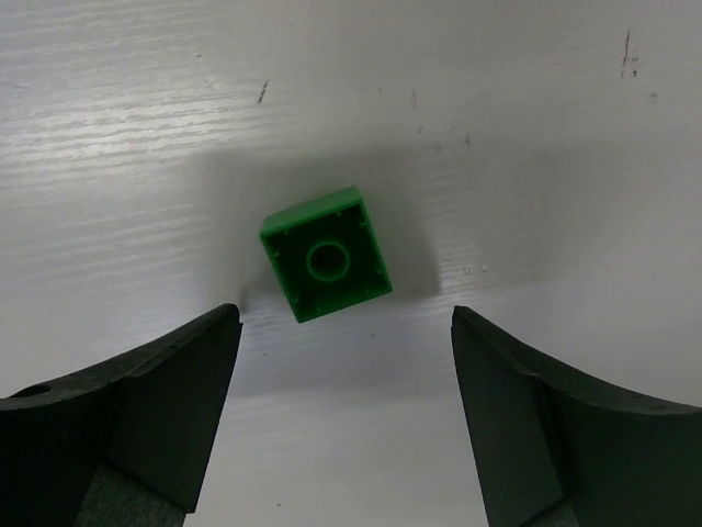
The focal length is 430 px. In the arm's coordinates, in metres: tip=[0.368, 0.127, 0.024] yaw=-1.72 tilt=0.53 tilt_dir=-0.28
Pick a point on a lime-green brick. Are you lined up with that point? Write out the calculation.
Lime-green brick: pixel (320, 244)
Spot straight below the gripper: (343, 303)
Gap right in the picture ~ -0.006 m
Gap up in the picture ~ 0.029 m
Picture right, in the arm's axes = (cos(yaw), sin(yaw)) = (cos(-1.72), sin(-1.72)) = (-0.149, -0.989)
Picture up, in the arm's axes = (-sin(yaw), cos(yaw)) = (0.989, -0.149)
Move = gap right * picture right + gap up * picture up = -0.006 * (-0.149, -0.989) + 0.029 * (0.989, -0.149) = (0.030, 0.002) m
Goal = tip + move = (0.368, 0.127) + (0.030, 0.002) = (0.398, 0.129) m
Length of the move = sqrt(0.030**2 + 0.002**2) = 0.030 m
Lined up (within 0.02 m)? 0.030 >= 0.02, so no
